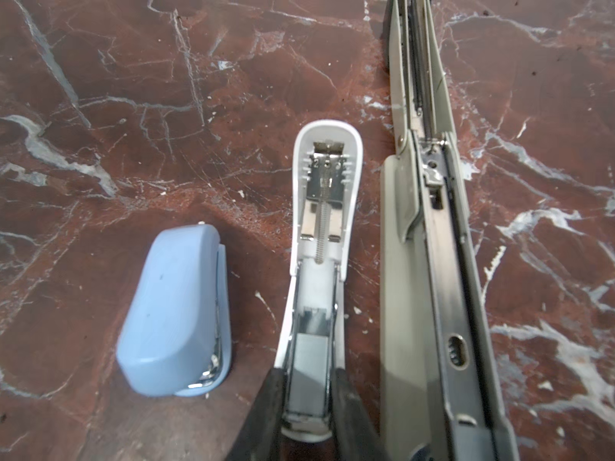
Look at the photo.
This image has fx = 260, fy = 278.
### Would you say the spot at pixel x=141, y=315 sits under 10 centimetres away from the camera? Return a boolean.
True

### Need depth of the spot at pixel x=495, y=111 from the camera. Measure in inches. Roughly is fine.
6

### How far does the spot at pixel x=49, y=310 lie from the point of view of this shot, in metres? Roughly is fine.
0.12

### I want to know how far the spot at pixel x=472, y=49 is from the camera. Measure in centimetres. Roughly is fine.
19

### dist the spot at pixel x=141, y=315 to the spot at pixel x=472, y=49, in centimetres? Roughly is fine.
25

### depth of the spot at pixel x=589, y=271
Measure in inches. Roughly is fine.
5

